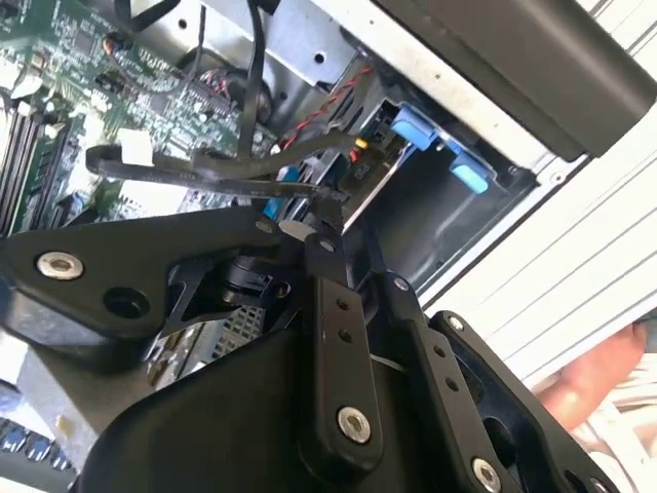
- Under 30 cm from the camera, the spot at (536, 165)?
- yes
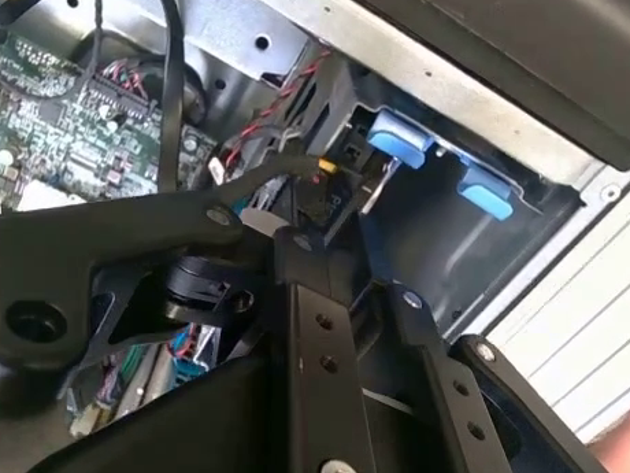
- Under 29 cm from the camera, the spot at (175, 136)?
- yes
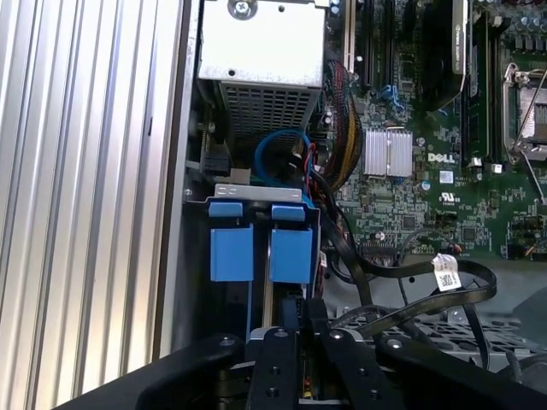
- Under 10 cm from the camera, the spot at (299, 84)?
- no
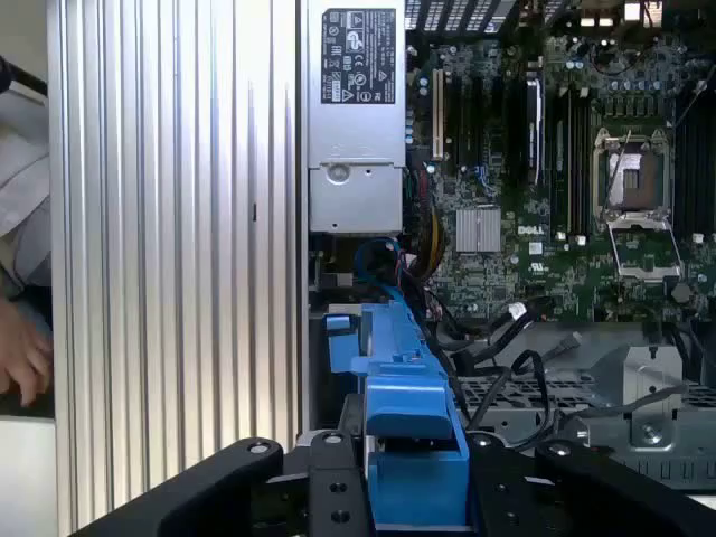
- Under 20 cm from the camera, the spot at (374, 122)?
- no
